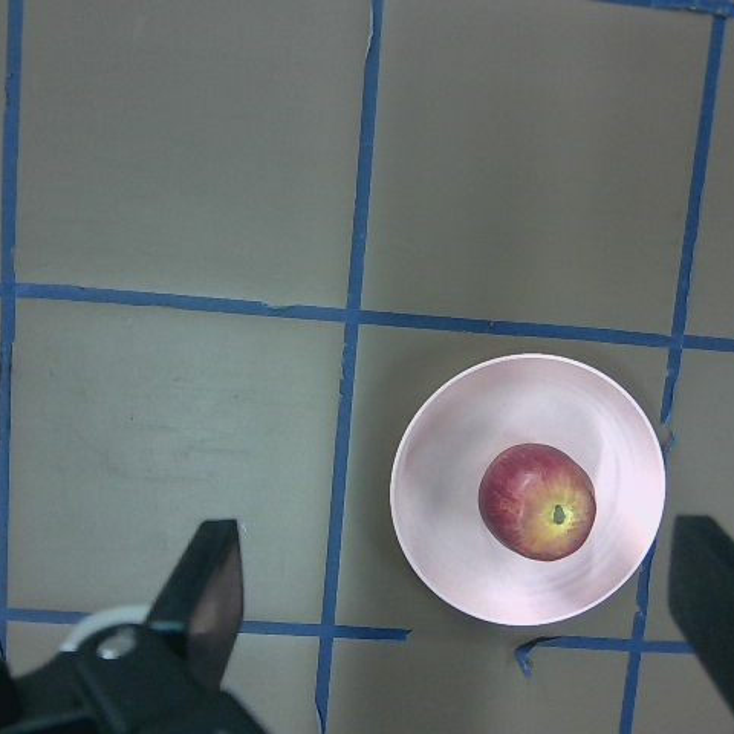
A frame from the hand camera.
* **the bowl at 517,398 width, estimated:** 196 mm
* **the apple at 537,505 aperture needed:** 77 mm
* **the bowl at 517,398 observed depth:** 519 mm
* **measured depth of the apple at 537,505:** 456 mm
